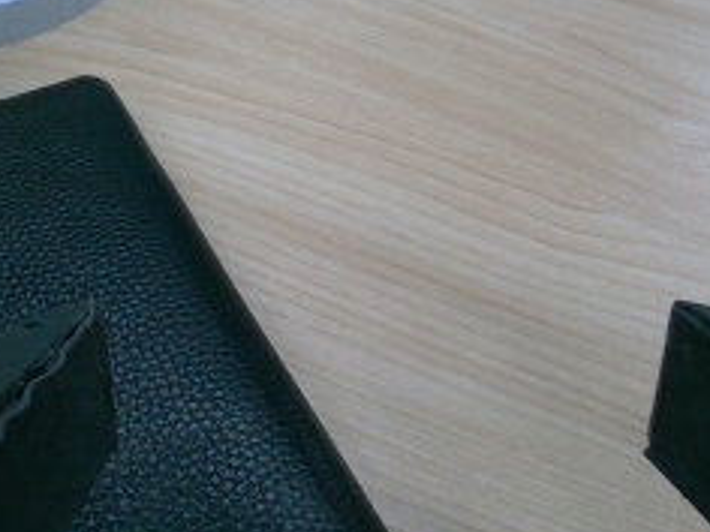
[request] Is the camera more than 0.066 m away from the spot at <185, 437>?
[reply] Yep.
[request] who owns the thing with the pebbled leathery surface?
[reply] i can't tell who owns it from the photo.
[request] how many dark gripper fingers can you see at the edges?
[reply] two of them
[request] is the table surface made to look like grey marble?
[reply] no, it has a light wood grain look.
